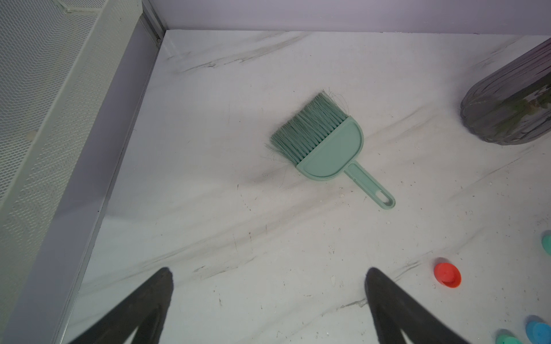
Q1. In image terms, is the red cap left of the end effector? (yes/no)
A1. No

Q2. distance camera the red cap
Give it in millimeters.
A2. Maybe 245 mm.

Q3. Approach-axis distance from fingertips to the green brush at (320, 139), please. Give it in millimeters.
A3. About 230 mm, forward only.

Q4. Is the green brush positioned to the left or right of the gripper in this frame?
A4. Right, judging by the image.

